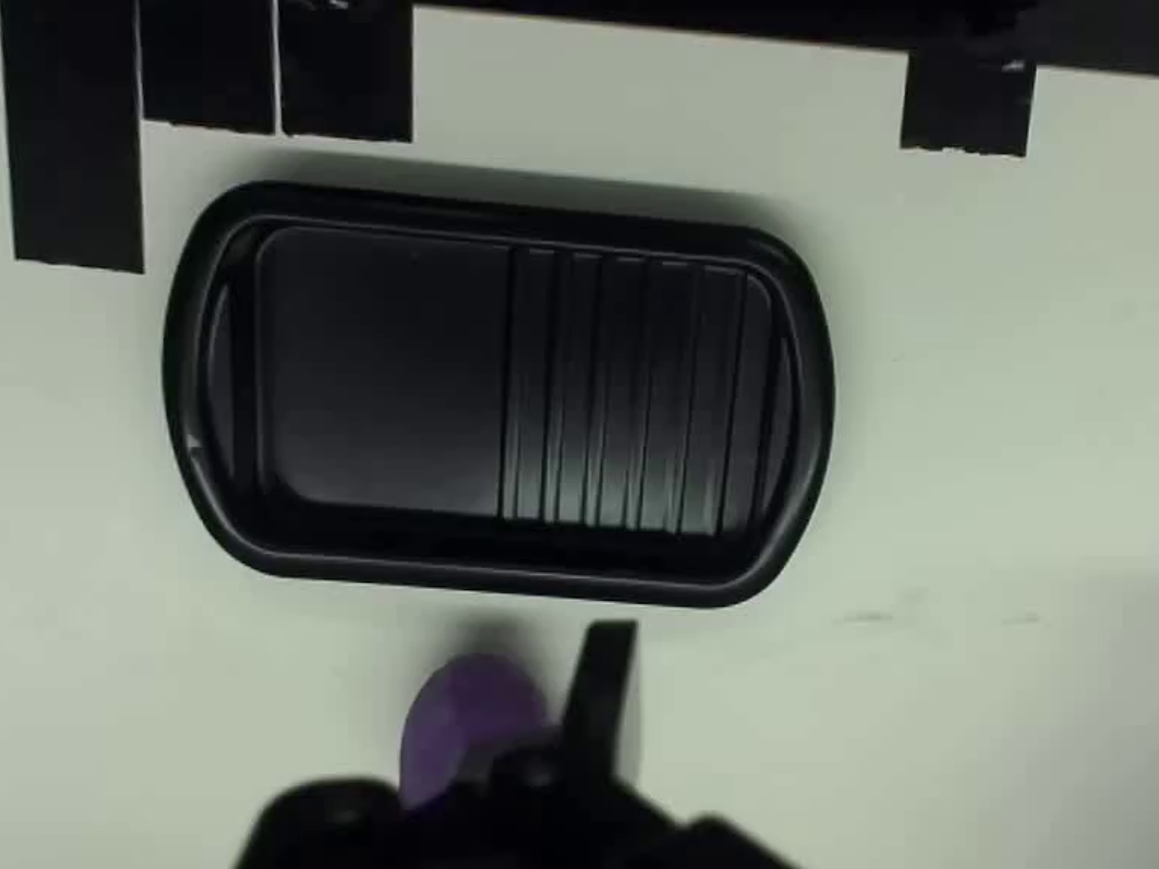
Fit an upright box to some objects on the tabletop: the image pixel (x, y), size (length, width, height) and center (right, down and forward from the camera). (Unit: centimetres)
- black rectangular tray: [365, 386]; [25.2, 15.1, 2.4]; [-2.6, -1.2, 45.6] cm

